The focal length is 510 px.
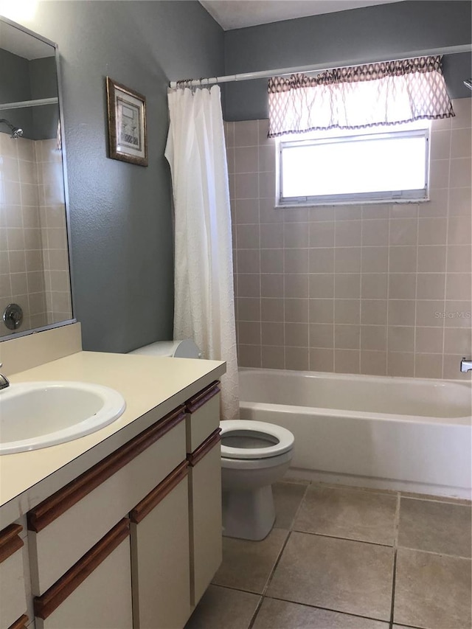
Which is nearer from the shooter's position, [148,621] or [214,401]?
[148,621]

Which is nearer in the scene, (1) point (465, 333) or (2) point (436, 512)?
(2) point (436, 512)

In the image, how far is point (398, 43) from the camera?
9.93ft

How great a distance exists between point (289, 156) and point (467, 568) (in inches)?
98.3

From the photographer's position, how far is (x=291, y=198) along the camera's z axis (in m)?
3.34

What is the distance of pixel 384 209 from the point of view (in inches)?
123

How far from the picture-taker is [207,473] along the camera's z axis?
162 centimetres

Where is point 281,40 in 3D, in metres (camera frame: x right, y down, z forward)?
(0.29, -1.74, 3.24)

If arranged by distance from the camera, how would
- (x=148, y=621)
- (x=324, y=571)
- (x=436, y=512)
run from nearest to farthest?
(x=148, y=621) → (x=324, y=571) → (x=436, y=512)

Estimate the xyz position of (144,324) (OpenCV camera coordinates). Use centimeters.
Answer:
(-44, 5, 243)

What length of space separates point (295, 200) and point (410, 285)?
2.99ft

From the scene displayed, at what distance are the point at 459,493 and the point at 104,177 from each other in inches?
86.5

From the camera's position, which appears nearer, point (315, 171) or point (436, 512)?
point (436, 512)

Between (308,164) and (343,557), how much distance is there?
2318mm

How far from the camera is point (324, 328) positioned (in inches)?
132

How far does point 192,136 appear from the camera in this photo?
251 centimetres

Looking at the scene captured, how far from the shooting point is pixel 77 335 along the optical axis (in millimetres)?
1901

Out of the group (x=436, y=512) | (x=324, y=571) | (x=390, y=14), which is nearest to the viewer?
(x=324, y=571)

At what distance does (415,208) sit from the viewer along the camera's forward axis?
307 centimetres

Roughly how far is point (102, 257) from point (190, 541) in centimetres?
114

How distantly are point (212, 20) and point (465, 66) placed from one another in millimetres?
1530

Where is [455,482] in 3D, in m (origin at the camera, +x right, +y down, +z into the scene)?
(1.06, 0.81, 2.47)

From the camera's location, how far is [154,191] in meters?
2.50
